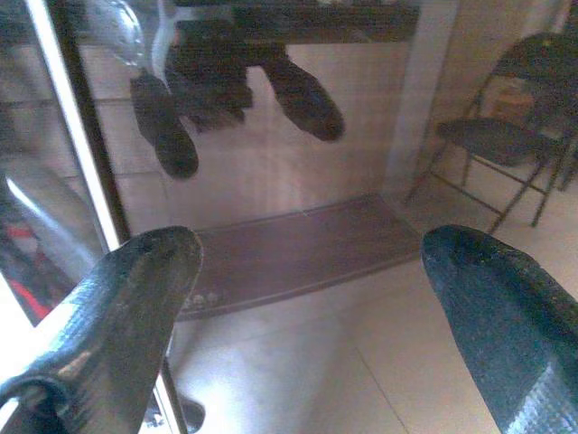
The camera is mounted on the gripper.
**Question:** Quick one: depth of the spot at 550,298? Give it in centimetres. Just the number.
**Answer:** 6.5

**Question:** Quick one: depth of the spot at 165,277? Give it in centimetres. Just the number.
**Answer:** 7.7

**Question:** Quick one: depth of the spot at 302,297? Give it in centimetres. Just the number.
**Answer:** 82.4

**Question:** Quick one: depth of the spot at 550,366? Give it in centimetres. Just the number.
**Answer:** 5.8

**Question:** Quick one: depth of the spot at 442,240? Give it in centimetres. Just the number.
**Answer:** 9.4

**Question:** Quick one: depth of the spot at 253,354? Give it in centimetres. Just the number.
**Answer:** 82.0

